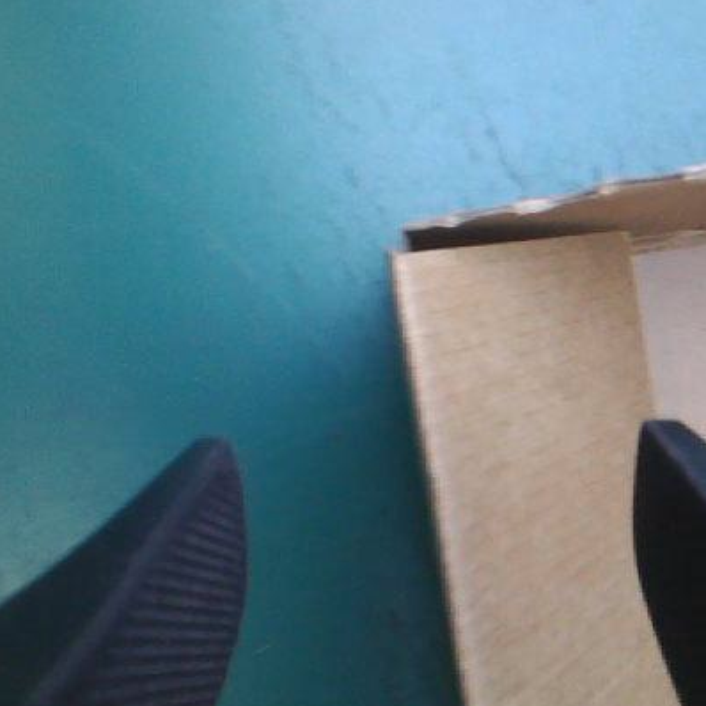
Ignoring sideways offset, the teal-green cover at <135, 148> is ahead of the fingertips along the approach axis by 17.8 cm.
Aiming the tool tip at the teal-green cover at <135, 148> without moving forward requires 9.5 cm left and 0.6 cm up.
